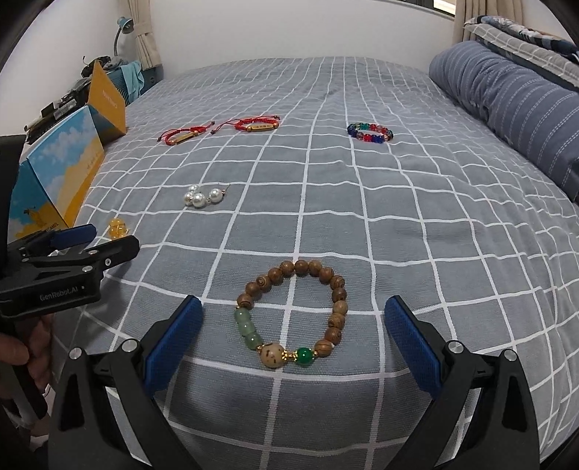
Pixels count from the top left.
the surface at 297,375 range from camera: 8.9 centimeters
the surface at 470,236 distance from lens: 14.3 centimeters
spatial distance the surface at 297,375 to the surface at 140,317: 9.7 centimeters
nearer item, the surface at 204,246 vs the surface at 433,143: the surface at 204,246
